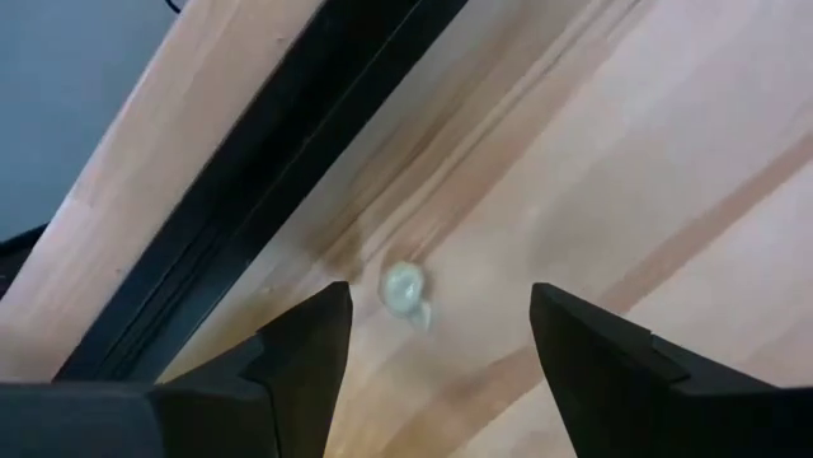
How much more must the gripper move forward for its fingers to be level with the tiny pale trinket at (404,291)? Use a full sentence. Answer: For the fingertips to be even with the tiny pale trinket at (404,291), the arm must advance 0.7 centimetres.
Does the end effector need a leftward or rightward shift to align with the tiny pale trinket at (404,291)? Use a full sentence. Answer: To center on the tiny pale trinket at (404,291), the arm must translate left.
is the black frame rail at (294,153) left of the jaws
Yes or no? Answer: yes
